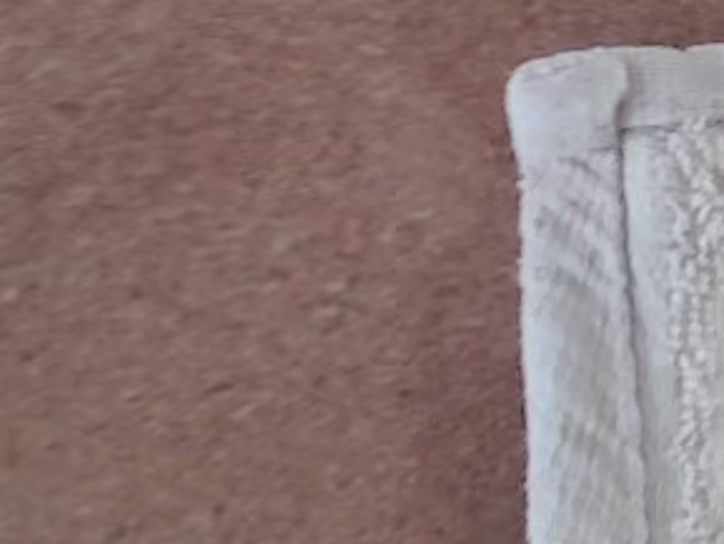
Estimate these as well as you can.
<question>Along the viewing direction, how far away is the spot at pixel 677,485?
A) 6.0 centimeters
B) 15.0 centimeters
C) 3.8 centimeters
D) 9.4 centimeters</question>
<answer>B</answer>
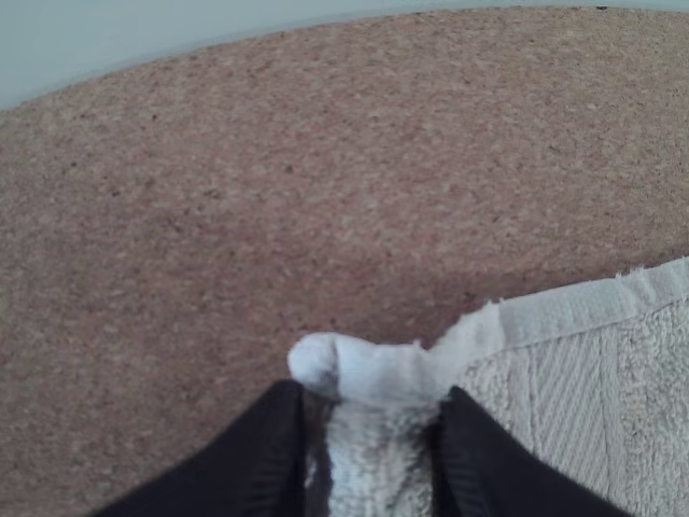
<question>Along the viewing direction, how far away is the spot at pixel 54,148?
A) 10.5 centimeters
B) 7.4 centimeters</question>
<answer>A</answer>
